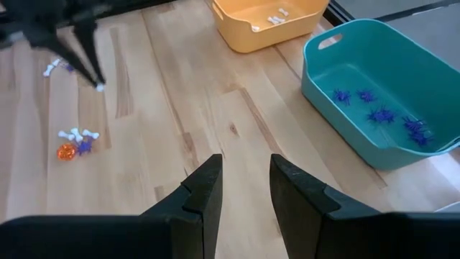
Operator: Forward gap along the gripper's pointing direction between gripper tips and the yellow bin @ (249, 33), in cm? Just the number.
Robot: 30.6
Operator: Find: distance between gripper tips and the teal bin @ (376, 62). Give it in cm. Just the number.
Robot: 35.9
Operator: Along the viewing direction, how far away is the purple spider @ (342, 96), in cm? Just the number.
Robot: 36.1
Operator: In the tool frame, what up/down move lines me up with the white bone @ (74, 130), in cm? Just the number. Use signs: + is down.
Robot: 7.0
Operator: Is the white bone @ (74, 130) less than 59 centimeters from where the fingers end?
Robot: yes
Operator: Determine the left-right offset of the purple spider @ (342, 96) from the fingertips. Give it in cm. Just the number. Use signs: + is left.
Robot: -16.7
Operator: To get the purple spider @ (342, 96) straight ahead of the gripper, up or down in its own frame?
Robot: down
